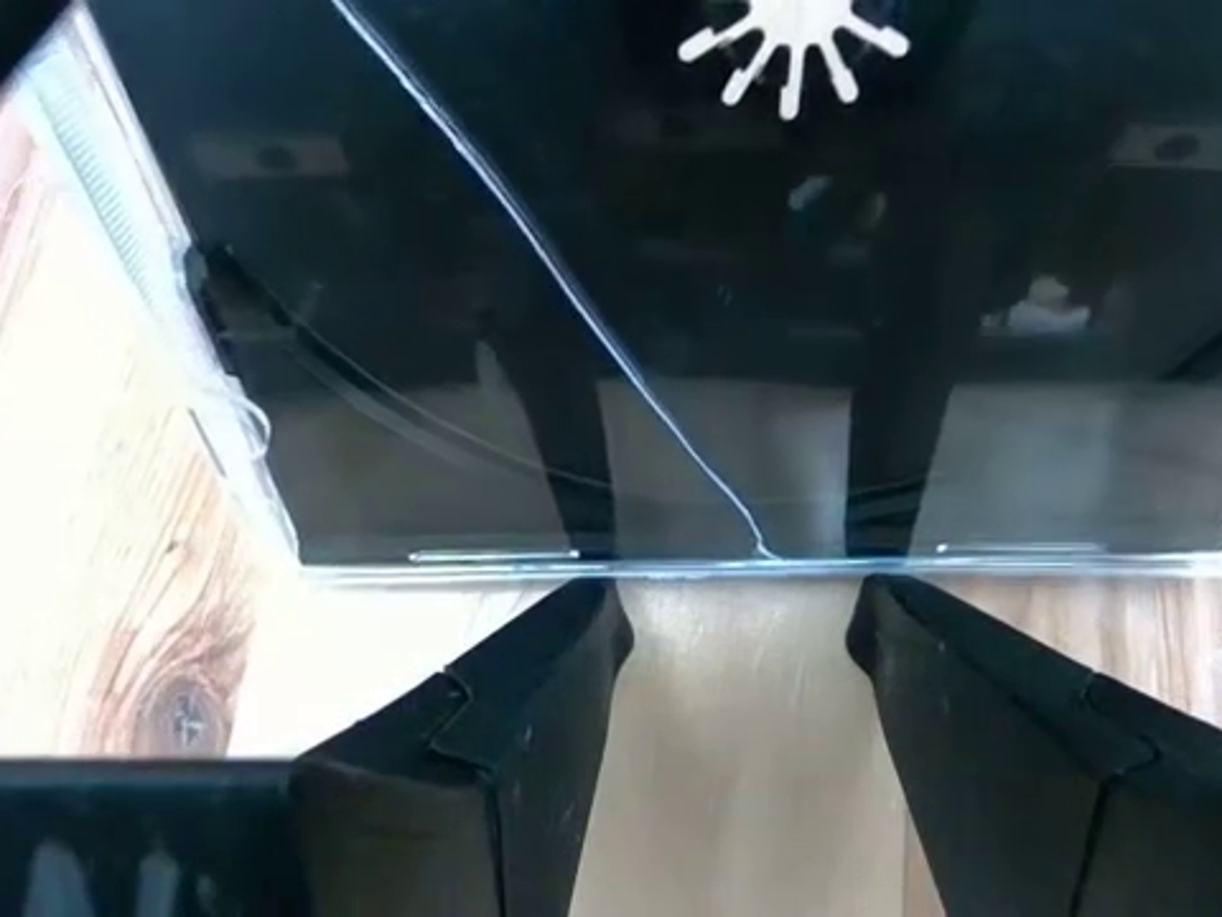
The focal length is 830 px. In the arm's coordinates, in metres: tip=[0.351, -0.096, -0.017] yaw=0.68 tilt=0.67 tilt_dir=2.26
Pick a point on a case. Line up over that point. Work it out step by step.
Case: pixel (617, 327)
Where the gripper would land: (747, 611)
Offset right in the picture ≈ -0.015 m
Offset up in the picture ≈ 0.020 m
Picture right, in the arm's axes = (cos(yaw), sin(yaw)) = (cos(0.68), sin(0.68)) = (0.778, 0.629)
Picture up, in the arm's axes = (-sin(yaw), cos(yaw)) = (-0.629, 0.778)
Move = offset right × picture right + offset up × picture up = -0.015 × (0.778, 0.629) + 0.020 × (-0.629, 0.778) = (-0.024, 0.006) m
Target = tip + move = (0.351, -0.096) + (-0.024, 0.006) = (0.327, -0.090) m
Distance to move = √((-0.024)² + 0.006²) = 0.025 m
Lined up already (within 0.02 m)? 0.025 ≥ 0.02, so no
